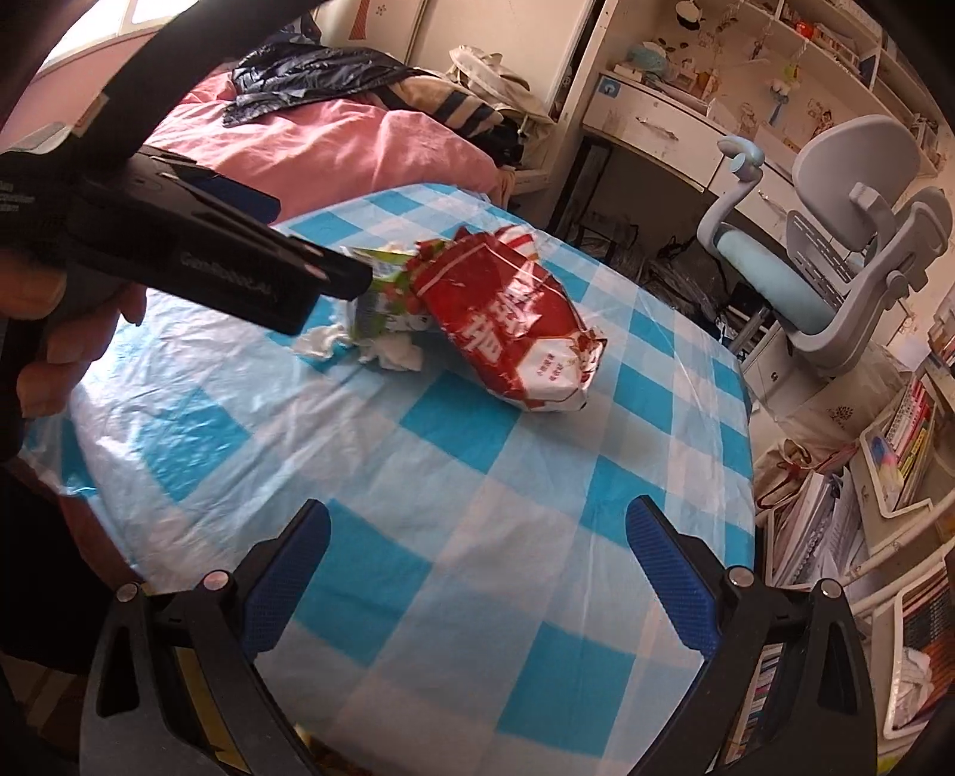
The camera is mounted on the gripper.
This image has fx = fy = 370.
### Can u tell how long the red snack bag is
I'd say 119 mm.

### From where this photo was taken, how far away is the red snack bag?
Depth: 206 mm.

